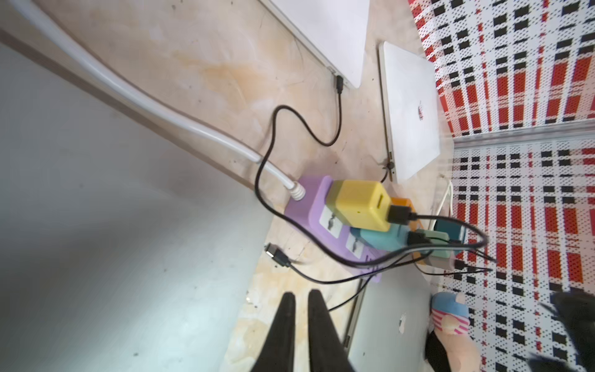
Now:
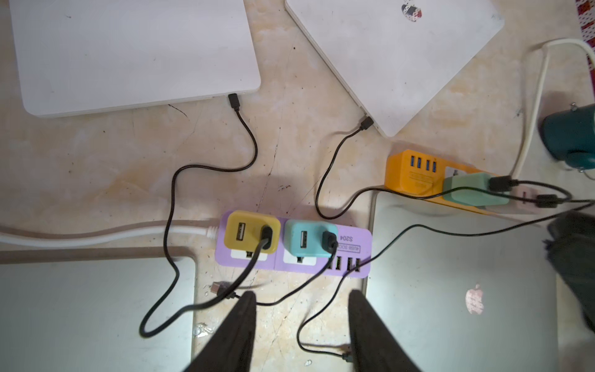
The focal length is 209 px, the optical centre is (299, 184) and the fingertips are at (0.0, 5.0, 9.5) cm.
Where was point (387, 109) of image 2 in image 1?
[402, 165]
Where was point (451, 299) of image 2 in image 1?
[393, 318]
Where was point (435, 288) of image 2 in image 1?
[390, 307]
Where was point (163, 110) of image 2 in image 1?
[289, 39]
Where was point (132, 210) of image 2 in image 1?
[225, 113]
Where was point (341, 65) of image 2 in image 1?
[392, 116]
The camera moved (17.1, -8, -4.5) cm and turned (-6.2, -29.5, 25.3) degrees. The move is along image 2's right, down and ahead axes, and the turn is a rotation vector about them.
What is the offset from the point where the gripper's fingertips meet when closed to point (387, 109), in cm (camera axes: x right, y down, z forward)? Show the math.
Same point in image 1: (402, 165)
Lens distortion: small
Corrected for the turn = (402, 165) rotated by (6.2, 29.5, -25.3) degrees = (567, 23)
Shift in x = 567 - 387 = 180 px
Pixels from centre = 567 - 299 = 268 px
Depth = (focal length * move right - pixels from centre * move ahead) / shift = (209 * 17.1 - 268 * (-4.5)) / 180 = (3573.9 - (-1206)) / 180 = 4779.9 / 180 = 26.6 cm
Right of the camera: about 11.2 cm
Down from the camera: about -8.9 cm
From the fingertips = (right, down, depth) - fingertips = (11.2, -8.9, 26.6) - (0.0, 5.0, 9.5) = (11.2, -13.9, 17.1) cm
Between the fingers? no
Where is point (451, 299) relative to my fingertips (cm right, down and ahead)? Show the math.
Same point in image 1: (393, 318)
Lens distortion: small
Corrected for the turn = (393, 318) rotated by (6.2, 29.5, -25.3) degrees = (654, 249)
Shift in x = 654 - 451 = 203 px
Pixels from centre = 654 - 299 = 355 px
Depth = (focal length * move right - pixels from centre * move ahead) / shift = (209 * 17.1 - 355 * (-4.5)) / 203 = (3573.9 - (-1597.5)) / 203 = 5171.4 / 203 = 25.5 cm
Right of the camera: about 18.6 cm
Down from the camera: about 13.2 cm
From the fingertips = (right, down, depth) - fingertips = (18.6, 13.2, 25.5) - (0.0, 5.0, 9.5) = (18.6, 8.2, 16.0) cm
Between the fingers? no
